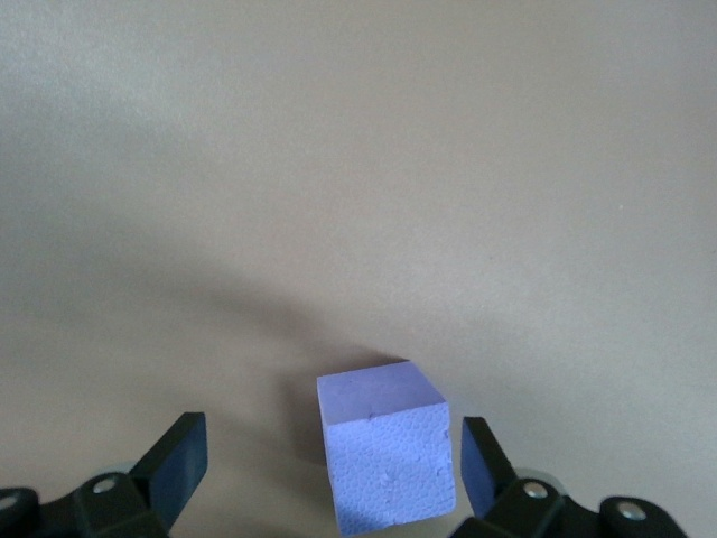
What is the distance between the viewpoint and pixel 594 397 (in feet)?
0.94

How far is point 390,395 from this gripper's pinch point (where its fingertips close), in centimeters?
6.0

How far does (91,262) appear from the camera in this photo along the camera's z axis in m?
0.22

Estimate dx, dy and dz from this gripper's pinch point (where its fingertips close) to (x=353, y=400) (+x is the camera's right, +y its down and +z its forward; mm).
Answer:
(6, 1, 54)

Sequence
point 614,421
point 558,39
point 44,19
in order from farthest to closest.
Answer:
point 614,421 > point 558,39 > point 44,19

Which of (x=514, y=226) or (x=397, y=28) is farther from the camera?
(x=514, y=226)

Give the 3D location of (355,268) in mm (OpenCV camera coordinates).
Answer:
(-4, -3, 247)

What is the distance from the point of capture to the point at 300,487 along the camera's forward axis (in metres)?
0.26

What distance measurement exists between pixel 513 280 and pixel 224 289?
6.69 inches

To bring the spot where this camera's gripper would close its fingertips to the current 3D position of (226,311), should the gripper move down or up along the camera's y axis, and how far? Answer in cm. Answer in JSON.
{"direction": "up", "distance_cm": 4.2}

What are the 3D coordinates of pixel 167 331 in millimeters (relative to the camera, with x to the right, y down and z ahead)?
(-105, 31, 233)

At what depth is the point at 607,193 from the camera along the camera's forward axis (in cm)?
26.8

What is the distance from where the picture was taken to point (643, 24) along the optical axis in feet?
0.84

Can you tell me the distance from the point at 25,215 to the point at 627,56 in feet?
1.13

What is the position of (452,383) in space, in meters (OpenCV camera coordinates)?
(0.055, 0.068, 0.267)

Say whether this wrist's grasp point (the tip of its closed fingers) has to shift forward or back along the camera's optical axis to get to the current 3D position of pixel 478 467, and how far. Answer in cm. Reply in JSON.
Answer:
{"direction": "back", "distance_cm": 3.7}

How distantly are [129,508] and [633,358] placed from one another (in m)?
0.30

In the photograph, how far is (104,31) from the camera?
20.9 cm

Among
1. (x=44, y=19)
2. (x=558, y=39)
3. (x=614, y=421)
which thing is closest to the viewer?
(x=44, y=19)

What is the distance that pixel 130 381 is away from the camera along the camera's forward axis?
23.3cm

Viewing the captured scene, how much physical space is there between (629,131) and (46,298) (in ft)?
1.13

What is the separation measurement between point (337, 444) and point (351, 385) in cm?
4.3

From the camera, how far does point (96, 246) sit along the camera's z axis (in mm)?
221

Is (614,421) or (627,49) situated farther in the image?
(614,421)

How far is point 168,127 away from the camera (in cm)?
22.0

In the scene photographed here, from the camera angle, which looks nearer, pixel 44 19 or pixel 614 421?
pixel 44 19

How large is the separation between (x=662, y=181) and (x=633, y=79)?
2.60 inches
